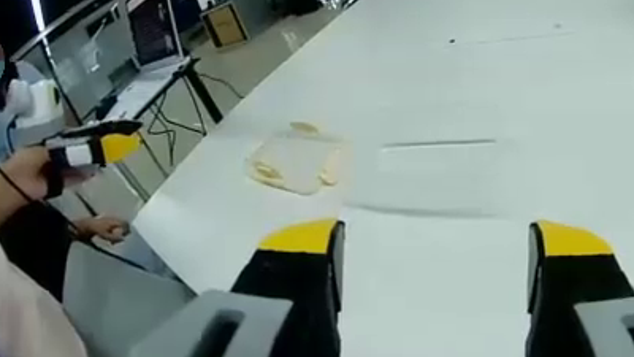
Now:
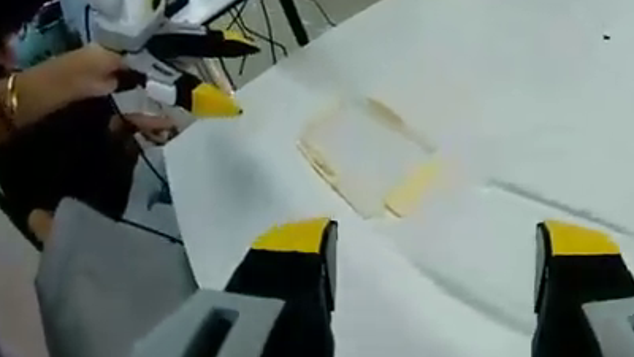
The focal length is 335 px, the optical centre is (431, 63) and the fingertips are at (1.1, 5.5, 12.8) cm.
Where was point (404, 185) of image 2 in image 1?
[332, 166]
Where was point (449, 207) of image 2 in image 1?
[366, 167]
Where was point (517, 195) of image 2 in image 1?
[410, 146]
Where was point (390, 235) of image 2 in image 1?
[332, 197]
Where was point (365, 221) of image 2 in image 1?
[310, 197]
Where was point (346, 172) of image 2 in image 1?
[288, 173]
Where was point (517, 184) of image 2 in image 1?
[409, 140]
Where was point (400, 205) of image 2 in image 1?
[332, 177]
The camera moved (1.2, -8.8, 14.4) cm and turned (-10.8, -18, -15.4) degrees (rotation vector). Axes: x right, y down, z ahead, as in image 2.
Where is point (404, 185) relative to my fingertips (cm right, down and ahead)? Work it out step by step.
Match in image 1: (332, 166)
Lens distortion: small
Without the rotation = (332, 166) rotated by (10.8, 18, 15.4) degrees = (427, 83)
Disparity in y = 83 - 185 = -102 px
Pixels from centre = 83 - 63 = 20 px
Depth = (focal length · move down - pixels from centre · move ahead) / disparity = (335 · (-8.8) - 20 · 14.4) / (-102) = (-2948 - 288) / (-102) = -3236 / (-102) = 31.7 cm
Right of the camera ≈ -2.7 cm
Down from the camera ≈ 12.2 cm
From the fingertips = (right, down, depth) - fingertips = (-2.7, 12.2, 31.7) - (1.1, 5.5, 12.8) = (-3.8, 6.7, 18.9) cm
Would closing now pinch that exact spot? no
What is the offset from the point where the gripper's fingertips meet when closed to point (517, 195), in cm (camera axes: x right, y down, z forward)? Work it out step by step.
Match in image 1: (410, 146)
Lens distortion: too large to triangulate
Depth by eye ≈ 28.0 cm
Right of the camera ≈ 7.8 cm
Down from the camera ≈ 12.0 cm
From the fingertips = (right, down, depth) - fingertips = (7.8, 12.0, 28.0) - (1.1, 5.5, 12.8) = (6.7, 6.5, 15.2) cm
Would closing now pinch that exact spot? no
